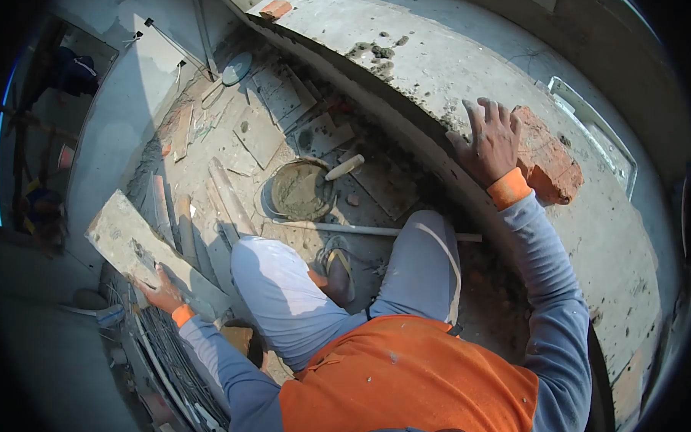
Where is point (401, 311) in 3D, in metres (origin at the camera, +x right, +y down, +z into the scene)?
(0.127, 0.218, 0.495)

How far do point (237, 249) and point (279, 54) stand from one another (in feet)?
4.133

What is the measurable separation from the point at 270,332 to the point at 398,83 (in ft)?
2.013

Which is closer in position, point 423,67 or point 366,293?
point 423,67

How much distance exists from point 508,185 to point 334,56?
0.599 m

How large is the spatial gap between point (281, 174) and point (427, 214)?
54.5 centimetres

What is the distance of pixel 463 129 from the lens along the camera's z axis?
396 millimetres

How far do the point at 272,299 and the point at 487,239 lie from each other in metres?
0.659

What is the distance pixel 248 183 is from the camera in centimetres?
107.9

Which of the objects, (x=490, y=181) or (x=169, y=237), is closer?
(x=490, y=181)

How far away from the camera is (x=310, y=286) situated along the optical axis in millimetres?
497

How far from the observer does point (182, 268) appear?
18.18 inches

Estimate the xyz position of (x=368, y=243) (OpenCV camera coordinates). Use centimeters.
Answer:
(8.2, 9.8, 84.0)

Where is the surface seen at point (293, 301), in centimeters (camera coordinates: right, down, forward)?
(-10.5, 17.1, 44.3)

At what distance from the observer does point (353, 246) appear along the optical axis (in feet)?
2.820

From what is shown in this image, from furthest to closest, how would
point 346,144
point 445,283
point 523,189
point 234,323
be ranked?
point 346,144
point 234,323
point 445,283
point 523,189

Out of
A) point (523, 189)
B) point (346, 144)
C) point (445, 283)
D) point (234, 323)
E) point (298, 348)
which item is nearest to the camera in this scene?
point (523, 189)

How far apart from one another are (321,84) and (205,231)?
0.956 meters

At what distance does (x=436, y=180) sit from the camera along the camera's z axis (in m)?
0.759

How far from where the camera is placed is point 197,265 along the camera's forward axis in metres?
1.097

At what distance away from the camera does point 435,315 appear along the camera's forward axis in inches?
18.29

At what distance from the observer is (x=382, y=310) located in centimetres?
50.4

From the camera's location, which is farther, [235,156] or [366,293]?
[235,156]
